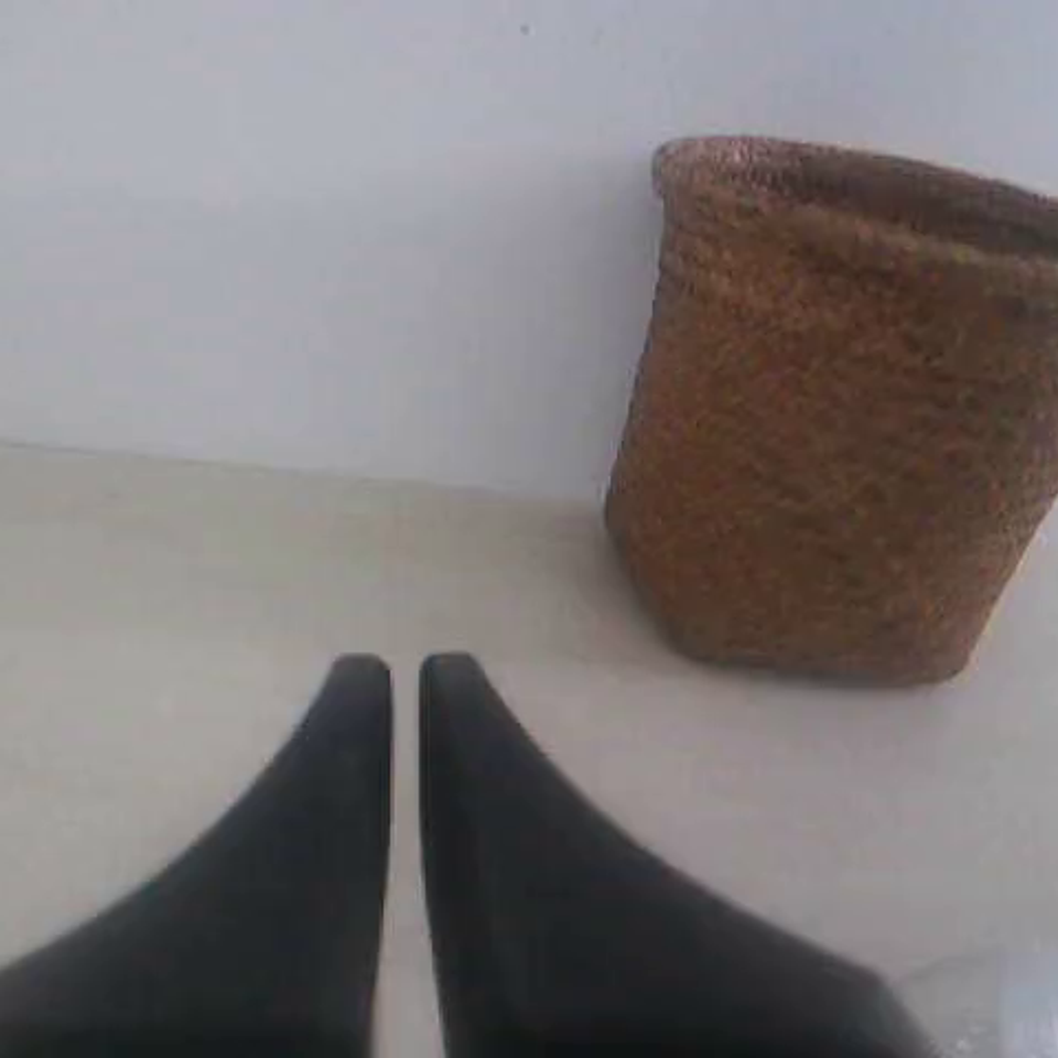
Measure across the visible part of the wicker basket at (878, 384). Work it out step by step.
True span ≈ 28.0 cm
Edge pixels: (829, 674), (904, 162)
Span in the image = √((904 - 829)² + (674 - 162)²) = 517 px
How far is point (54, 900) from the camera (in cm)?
36.4
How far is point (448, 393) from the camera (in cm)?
67.5
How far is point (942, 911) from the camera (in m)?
0.425
